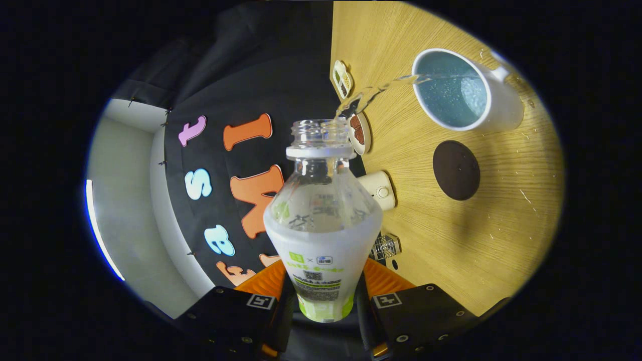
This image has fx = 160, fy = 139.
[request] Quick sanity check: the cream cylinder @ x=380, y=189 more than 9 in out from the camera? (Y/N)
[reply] Y
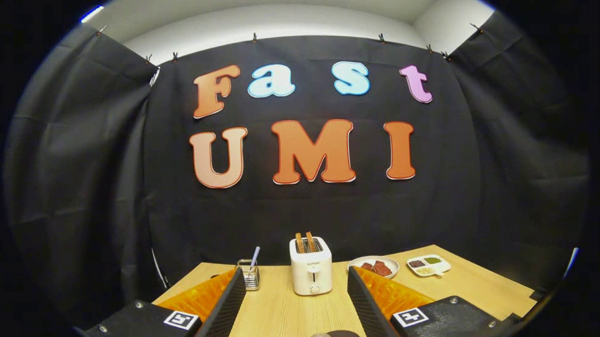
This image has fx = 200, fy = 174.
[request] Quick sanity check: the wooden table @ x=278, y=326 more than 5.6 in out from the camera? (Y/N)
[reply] Y
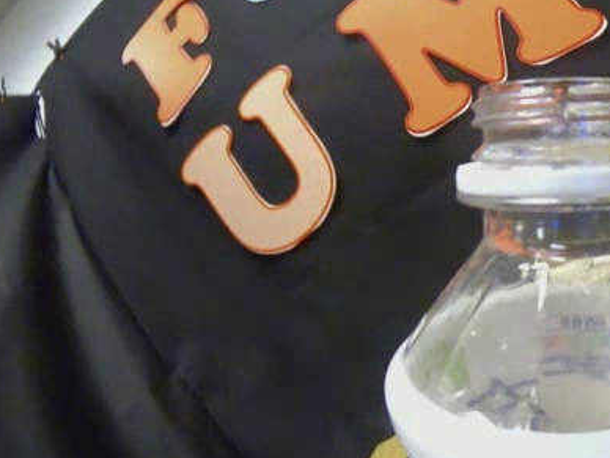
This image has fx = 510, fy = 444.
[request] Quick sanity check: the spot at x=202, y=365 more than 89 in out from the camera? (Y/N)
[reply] N
